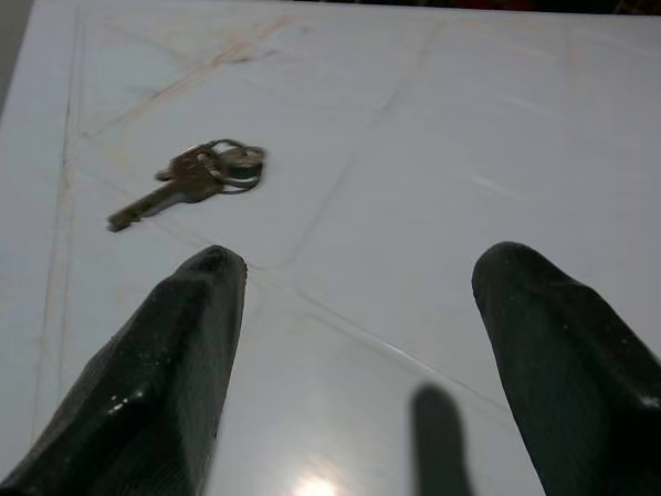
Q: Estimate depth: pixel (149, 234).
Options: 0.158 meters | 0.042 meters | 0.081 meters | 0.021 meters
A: 0.158 meters
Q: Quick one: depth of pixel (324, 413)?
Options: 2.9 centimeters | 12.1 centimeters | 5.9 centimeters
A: 12.1 centimeters
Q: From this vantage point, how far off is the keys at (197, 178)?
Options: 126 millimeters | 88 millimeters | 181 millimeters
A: 181 millimeters
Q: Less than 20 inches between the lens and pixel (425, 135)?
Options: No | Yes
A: Yes
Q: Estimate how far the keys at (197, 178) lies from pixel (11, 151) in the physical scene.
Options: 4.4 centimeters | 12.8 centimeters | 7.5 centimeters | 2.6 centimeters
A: 7.5 centimeters
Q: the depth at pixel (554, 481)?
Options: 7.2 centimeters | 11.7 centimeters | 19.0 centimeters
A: 7.2 centimeters
